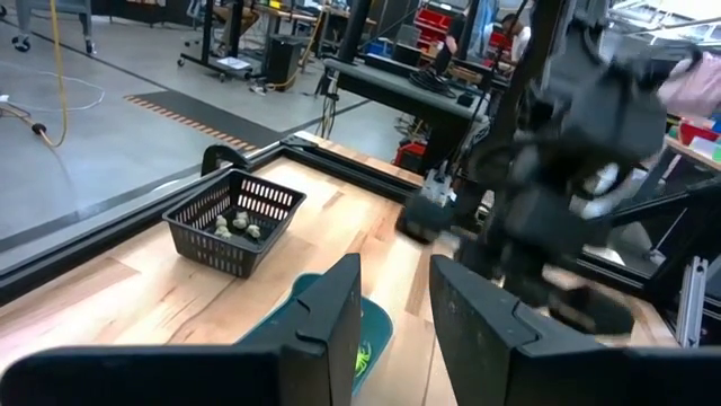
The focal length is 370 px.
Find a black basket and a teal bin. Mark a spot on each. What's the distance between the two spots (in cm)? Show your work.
Black basket: pixel (239, 193), depth ~ 51.0 cm
Teal bin: pixel (376, 325), depth ~ 33.7 cm
Gap across the image ~ 22.6 cm
Depth gap = 51.0 - 33.7 = 17.3 cm
Straight-line distance = sqrt(gap across the image**2 + depth gap**2) = sqrt(22.6**2 + 17.3**2) = 28.5 cm
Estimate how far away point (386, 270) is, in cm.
49.5
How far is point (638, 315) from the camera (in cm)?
57.8
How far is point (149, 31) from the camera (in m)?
4.956
